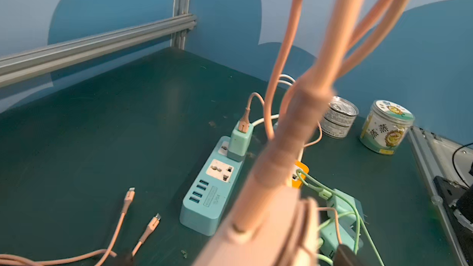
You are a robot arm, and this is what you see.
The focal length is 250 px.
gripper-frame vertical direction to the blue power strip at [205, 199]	down
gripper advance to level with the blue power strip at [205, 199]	17.0 centimeters
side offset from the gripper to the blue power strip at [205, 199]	left by 3.6 centimeters
